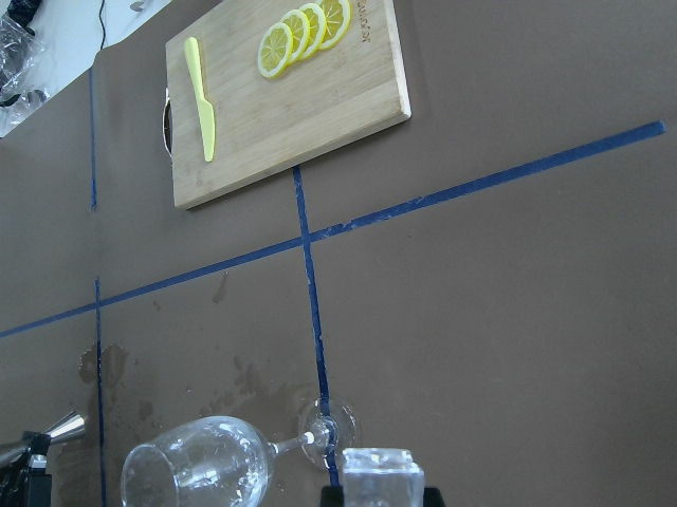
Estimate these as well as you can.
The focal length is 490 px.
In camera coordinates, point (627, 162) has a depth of 35.2 centimeters.
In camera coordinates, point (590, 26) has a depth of 37.5 centimeters.
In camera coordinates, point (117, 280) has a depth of 70.6 centimeters.
